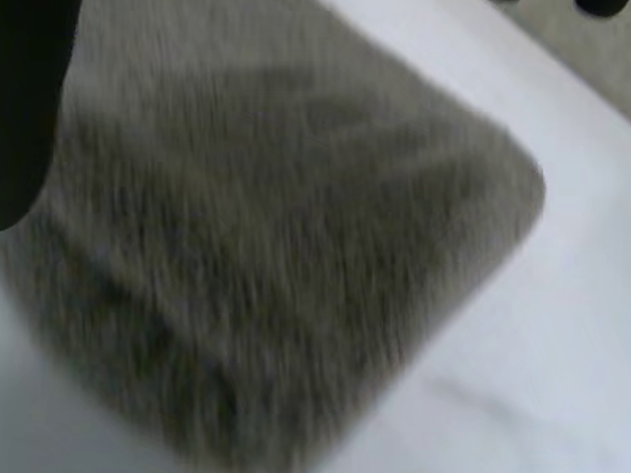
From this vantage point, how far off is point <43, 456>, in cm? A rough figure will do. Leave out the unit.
13
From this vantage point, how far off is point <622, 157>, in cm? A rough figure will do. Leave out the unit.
49
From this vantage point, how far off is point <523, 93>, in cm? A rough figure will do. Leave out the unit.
46
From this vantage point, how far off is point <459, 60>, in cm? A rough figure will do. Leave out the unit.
43
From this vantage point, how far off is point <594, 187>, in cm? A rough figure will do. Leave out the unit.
39
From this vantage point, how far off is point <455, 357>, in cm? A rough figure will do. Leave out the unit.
21
